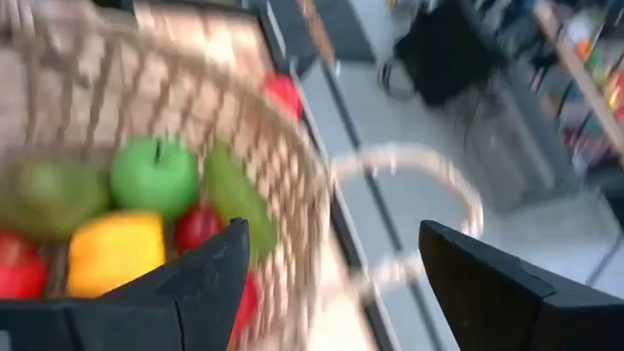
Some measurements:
**camera image wise should i go up or down to be aiming at the yellow pepper**
down

**What distance is the green apple from the robot's fingertips? In centimetres, please.**
23.1

**What forward distance along the gripper's axis separates the fingertips from the yellow pepper? In centimetres, please.**
12.2

**sideways offset the yellow pepper vs gripper
In centimetres, please. Positive means right.**
-16.9

